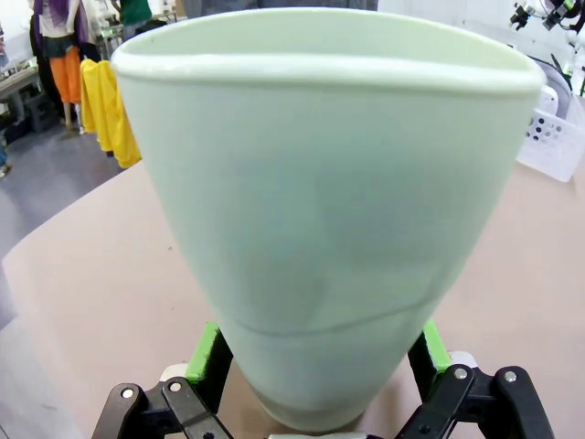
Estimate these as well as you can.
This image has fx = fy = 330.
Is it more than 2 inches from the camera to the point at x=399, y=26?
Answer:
Yep
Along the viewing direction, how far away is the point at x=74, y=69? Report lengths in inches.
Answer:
The depth is 87.7 inches.
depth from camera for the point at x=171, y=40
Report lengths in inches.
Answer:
About 2.9 inches.
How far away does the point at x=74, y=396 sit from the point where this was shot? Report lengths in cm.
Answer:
About 14.7 centimeters.
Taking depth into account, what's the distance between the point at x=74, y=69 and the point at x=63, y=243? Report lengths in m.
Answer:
It's about 2.956 meters.
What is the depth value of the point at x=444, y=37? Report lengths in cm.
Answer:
7.6 centimeters or so.
